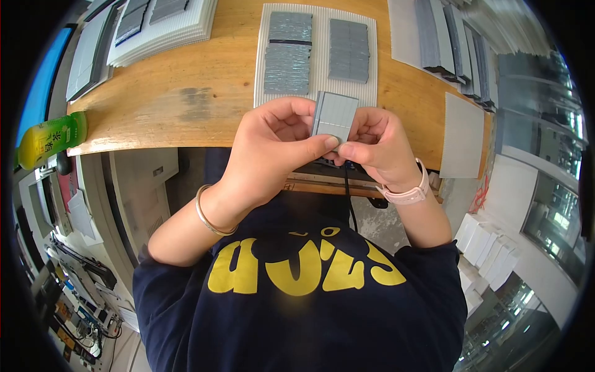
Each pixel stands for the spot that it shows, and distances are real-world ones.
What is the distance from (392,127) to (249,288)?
0.211 metres

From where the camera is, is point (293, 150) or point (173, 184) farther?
point (173, 184)

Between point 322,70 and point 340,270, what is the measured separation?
24.0 cm

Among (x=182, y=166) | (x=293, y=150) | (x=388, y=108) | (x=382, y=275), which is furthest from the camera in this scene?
(x=182, y=166)

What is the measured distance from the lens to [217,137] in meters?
0.213

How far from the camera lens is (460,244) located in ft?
4.573

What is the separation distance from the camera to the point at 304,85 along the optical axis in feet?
0.659

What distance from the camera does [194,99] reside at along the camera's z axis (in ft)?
0.620

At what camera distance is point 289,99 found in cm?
14.4

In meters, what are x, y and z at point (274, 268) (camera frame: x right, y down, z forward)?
(-0.032, 0.079, 0.189)

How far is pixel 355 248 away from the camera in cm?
22.4

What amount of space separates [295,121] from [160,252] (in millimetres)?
228

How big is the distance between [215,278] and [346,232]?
0.179m

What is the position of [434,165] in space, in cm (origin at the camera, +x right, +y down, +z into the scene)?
(22.8, -4.8, 27.7)

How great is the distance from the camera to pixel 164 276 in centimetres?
16.7

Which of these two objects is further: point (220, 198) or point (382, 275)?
point (382, 275)

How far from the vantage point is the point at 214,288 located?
156 mm

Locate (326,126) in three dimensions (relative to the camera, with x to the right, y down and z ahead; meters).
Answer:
(0.017, -0.054, 0.148)

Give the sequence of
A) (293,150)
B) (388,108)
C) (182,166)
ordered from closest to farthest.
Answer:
1. (293,150)
2. (388,108)
3. (182,166)

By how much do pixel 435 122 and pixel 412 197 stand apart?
160 millimetres

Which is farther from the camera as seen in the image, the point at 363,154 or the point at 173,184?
the point at 173,184

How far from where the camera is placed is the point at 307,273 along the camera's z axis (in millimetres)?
198

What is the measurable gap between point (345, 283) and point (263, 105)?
0.642 ft
